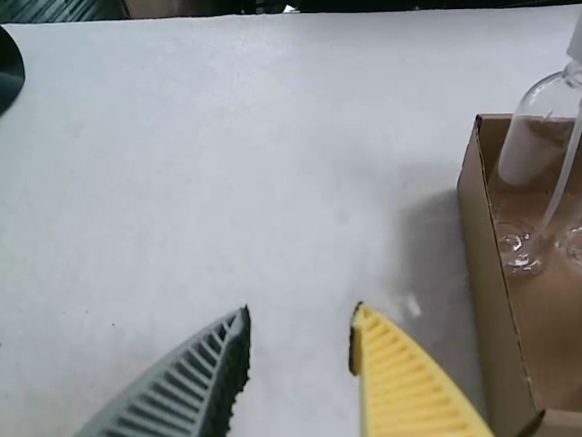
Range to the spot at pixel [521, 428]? 150 millimetres.
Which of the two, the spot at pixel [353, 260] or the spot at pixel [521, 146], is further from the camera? The spot at pixel [353, 260].
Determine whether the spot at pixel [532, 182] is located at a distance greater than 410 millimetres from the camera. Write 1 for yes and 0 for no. 0
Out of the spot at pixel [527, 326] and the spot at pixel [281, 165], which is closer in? The spot at pixel [527, 326].
